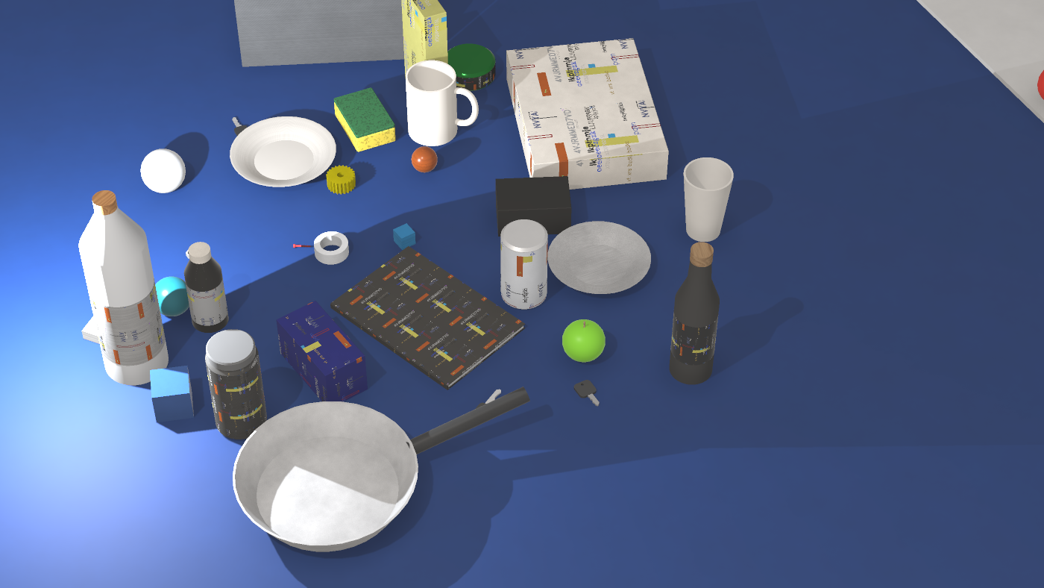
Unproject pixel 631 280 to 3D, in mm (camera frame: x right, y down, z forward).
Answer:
(158, -20, 2861)

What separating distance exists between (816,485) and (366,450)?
59.8cm

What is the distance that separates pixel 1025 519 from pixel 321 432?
934mm

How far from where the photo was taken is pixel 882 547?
2548mm

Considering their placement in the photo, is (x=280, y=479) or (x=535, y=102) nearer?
(x=280, y=479)

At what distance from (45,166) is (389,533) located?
0.897 m

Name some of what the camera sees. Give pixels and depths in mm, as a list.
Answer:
- ball (172, 296): 2788 mm
- jar (235, 383): 2582 mm

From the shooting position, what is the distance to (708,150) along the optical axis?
3.079 metres

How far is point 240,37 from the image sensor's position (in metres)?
3.174

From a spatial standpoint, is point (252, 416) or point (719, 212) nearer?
point (252, 416)

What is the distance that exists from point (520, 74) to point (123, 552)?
102.0 cm

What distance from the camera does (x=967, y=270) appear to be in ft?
9.507

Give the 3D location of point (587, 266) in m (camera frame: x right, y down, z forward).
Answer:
(0.095, -0.041, 2.896)

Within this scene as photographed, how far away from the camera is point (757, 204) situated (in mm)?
2995

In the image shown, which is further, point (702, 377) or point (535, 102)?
point (535, 102)

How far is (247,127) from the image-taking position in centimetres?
310.7

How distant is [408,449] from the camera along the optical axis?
2.608 metres

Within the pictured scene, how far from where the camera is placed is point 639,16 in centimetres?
331.1
